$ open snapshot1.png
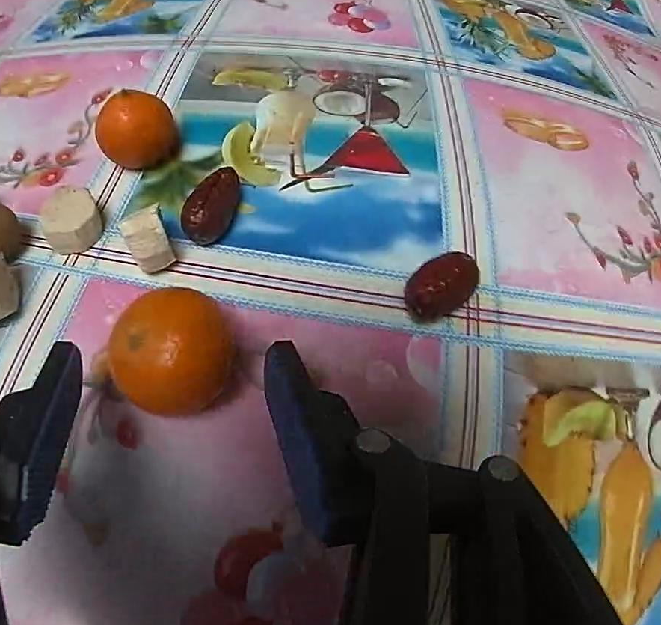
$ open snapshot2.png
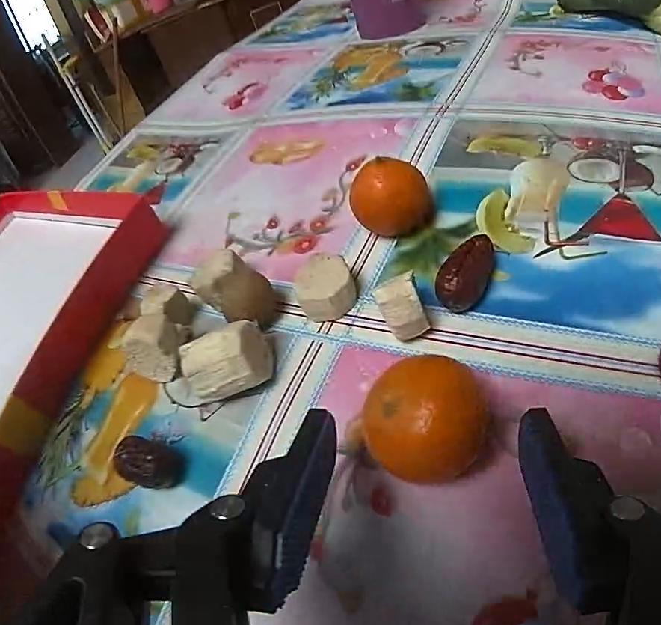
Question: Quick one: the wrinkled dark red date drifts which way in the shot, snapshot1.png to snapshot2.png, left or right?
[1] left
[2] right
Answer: 2

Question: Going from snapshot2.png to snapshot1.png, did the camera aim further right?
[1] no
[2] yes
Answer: 2

